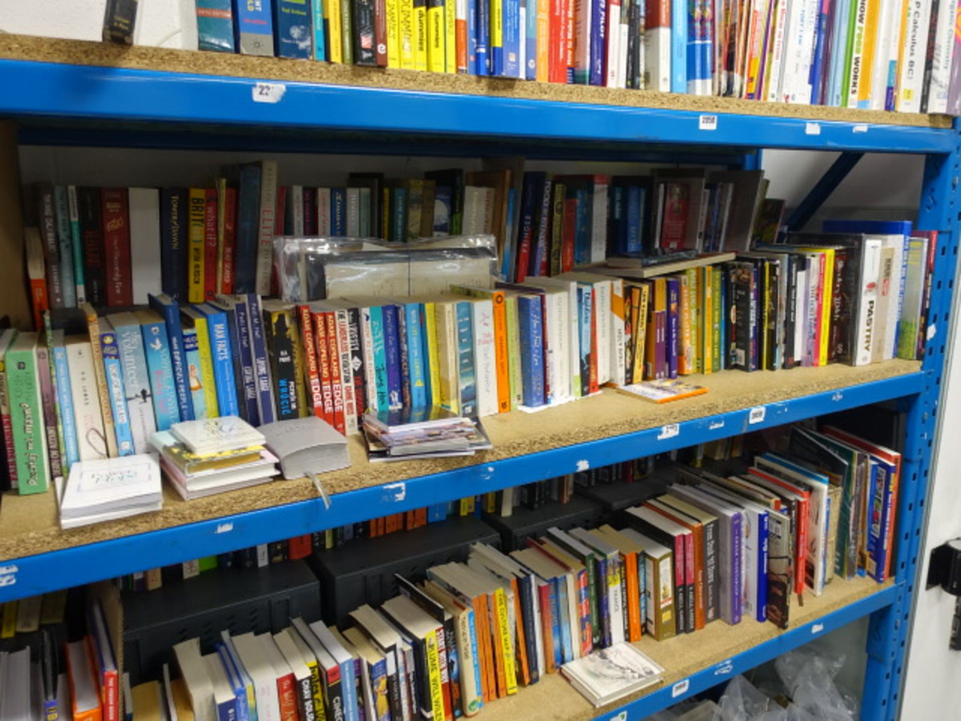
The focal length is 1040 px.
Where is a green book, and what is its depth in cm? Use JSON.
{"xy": [28, 415], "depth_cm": 145.3}
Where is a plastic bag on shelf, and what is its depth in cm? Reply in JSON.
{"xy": [380, 265], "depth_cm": 176.7}
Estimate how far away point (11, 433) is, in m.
1.45
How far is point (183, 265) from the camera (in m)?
1.75
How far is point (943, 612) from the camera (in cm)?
241.4
